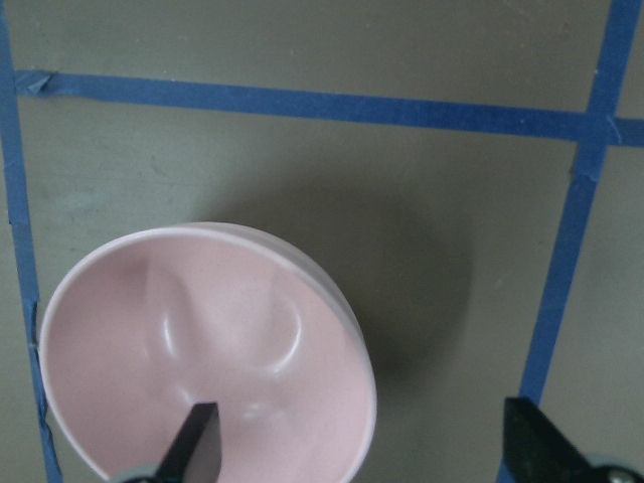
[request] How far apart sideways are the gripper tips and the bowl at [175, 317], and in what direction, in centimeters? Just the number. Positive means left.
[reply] 8.1
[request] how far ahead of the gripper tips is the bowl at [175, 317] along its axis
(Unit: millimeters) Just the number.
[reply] 56
